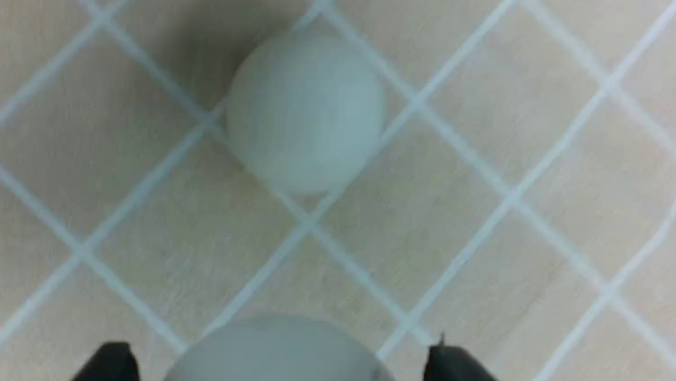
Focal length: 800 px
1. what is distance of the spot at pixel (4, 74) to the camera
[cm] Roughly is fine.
Approx. 21 cm.
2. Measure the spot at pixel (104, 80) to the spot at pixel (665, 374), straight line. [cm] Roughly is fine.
Approx. 18 cm.
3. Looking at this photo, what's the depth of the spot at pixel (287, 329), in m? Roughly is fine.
Approx. 0.11 m.
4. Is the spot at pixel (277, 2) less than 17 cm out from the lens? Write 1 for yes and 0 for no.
0
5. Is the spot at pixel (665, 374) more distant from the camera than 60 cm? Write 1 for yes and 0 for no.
0
